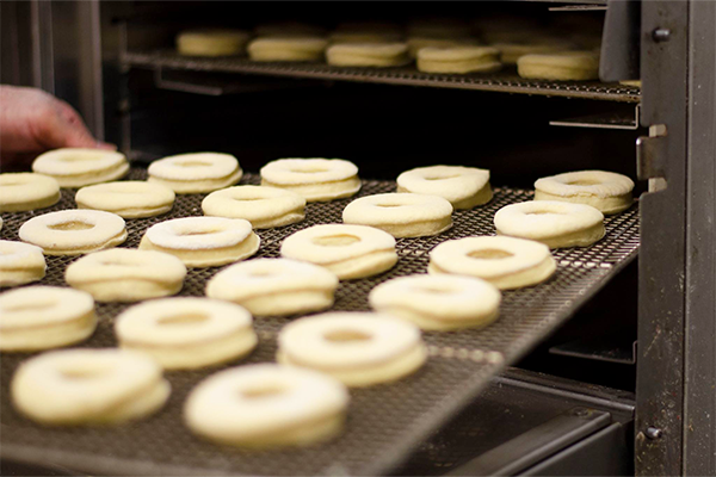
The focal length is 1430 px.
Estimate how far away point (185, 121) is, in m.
1.73
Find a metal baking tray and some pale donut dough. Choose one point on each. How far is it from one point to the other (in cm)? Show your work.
Metal baking tray: pixel (387, 75), depth ≈ 141.3 cm
Pale donut dough: pixel (267, 407), depth ≈ 86.5 cm
Offset in the image plane ≈ 27.6 cm
Depth offset = 141.3 − 86.5 = 54.8 cm
Total distance = √(offset in the image plane² + depth offset²) = √(27.6² + 54.8²) = 61.4 cm
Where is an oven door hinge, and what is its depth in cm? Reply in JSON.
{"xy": [652, 154], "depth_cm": 109.1}
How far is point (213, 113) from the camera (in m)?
1.76
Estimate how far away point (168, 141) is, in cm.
170.8
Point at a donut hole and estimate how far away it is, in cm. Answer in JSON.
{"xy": [184, 318], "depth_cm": 100.5}
